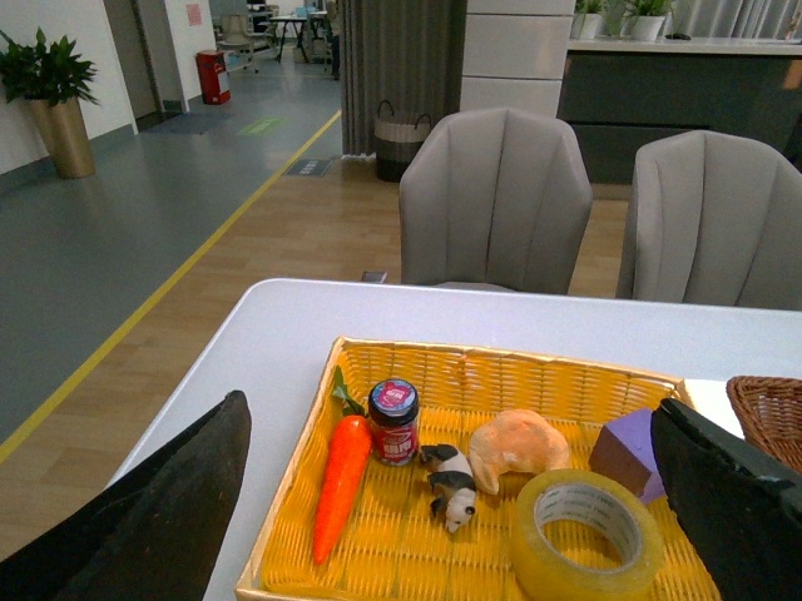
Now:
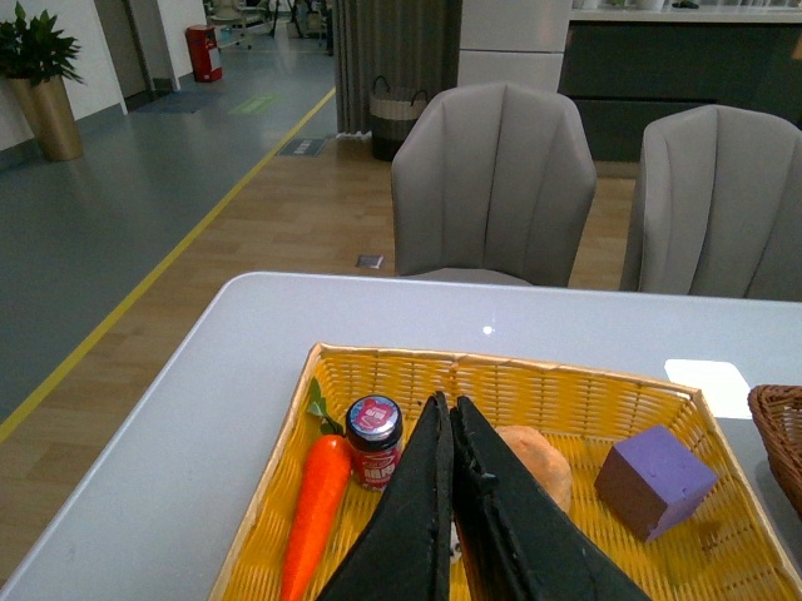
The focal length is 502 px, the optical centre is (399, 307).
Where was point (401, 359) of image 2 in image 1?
[415, 352]
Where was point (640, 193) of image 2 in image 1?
[633, 211]
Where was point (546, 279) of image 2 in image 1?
[546, 291]
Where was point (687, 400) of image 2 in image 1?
[672, 389]
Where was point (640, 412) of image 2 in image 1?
[630, 400]
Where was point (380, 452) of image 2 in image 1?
[399, 428]
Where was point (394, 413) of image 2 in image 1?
[411, 394]
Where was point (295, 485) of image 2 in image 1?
[322, 457]
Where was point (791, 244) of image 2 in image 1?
[774, 259]
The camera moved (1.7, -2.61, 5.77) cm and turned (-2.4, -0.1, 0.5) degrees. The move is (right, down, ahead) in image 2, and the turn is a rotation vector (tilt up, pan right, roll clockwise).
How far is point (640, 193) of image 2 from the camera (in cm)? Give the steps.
In image 1: (633, 211)
Lens distortion: small
With the camera's turn undone = (633, 211) rotated by (2.4, 0.1, -0.5) degrees = (635, 187)
Disparity in y = 187 − 193 = -6 px, too small to triangulate
Depth by eye ≈ 91.7 cm
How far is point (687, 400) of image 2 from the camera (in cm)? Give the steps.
In image 1: (672, 389)
Lens distortion: small
With the camera's turn undone = (672, 389) rotated by (2.4, 0.1, -0.5) degrees = (672, 365)
Disparity in y = 365 − 400 = -35 px
Pixels from centre = 365 − 307 = 58 px
Depth = (focal length × move down − pixels from centre × move ahead) / disparity = (502 × (-2.61) − 58 × 5.77) / (-35) = (-1310.22 − 334.66) / (-35) = -1644.88 / (-35) = 47.0 cm
